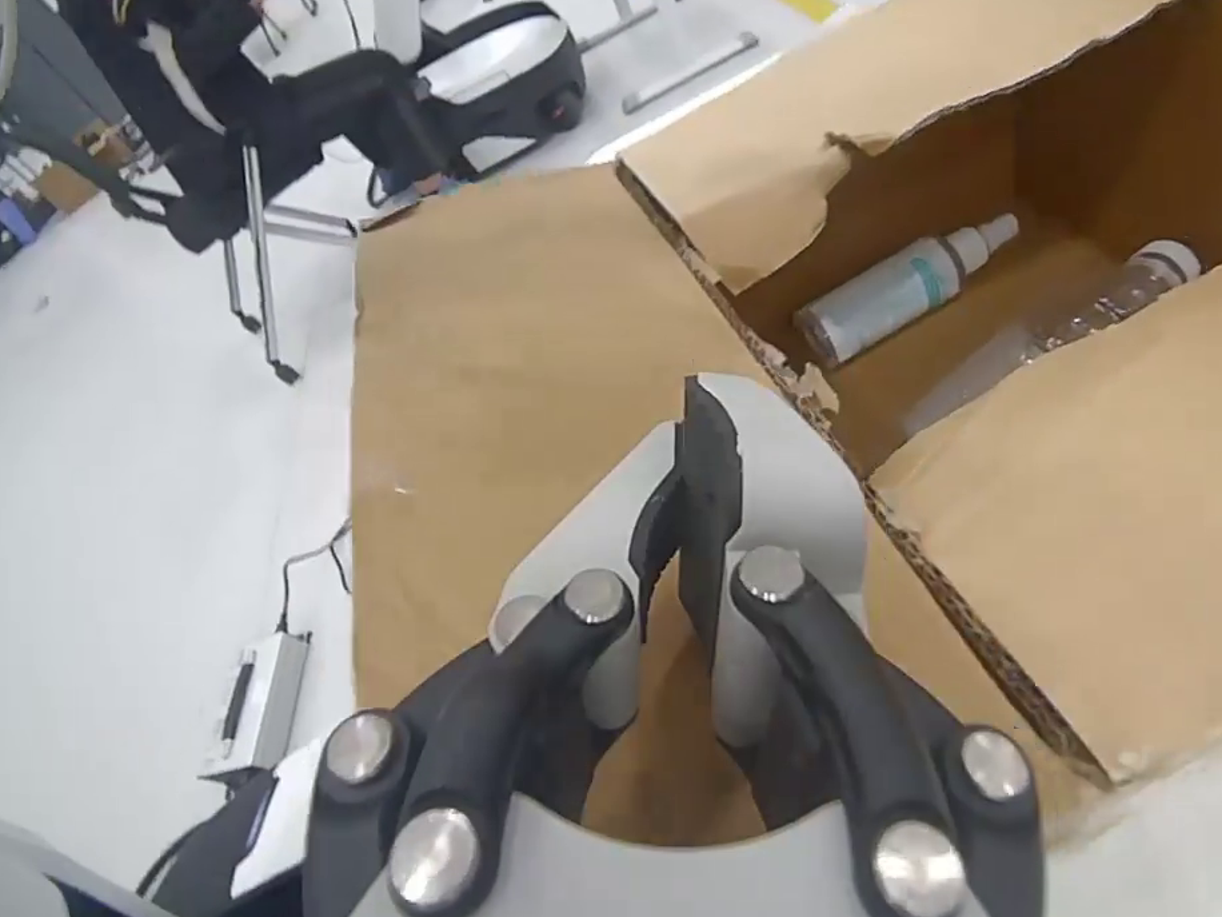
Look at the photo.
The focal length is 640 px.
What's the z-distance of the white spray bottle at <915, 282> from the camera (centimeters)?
Depth: 35.7 centimeters.
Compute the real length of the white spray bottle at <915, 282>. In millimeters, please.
143 millimeters end to end.
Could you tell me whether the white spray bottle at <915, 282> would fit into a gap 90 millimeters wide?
Yep.
